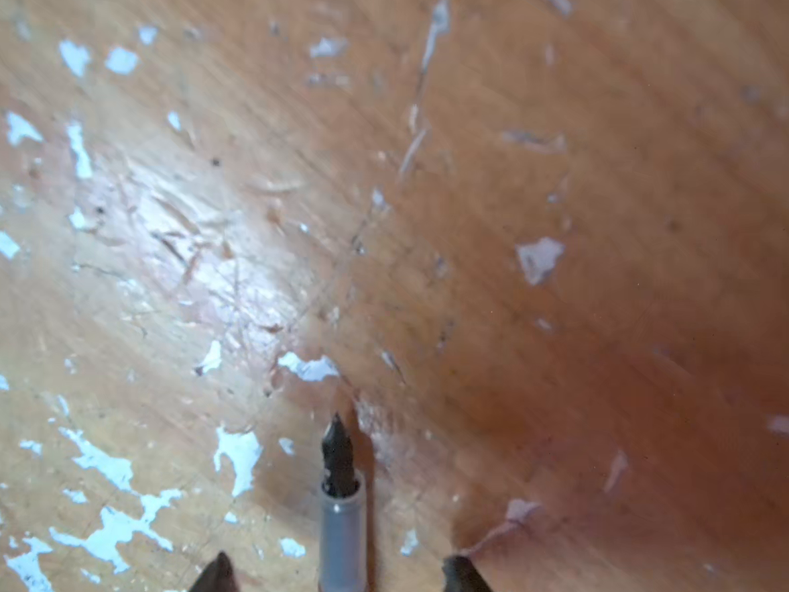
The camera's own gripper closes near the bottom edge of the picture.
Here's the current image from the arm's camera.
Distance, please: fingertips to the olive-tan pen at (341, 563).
About 0.4 centimetres.
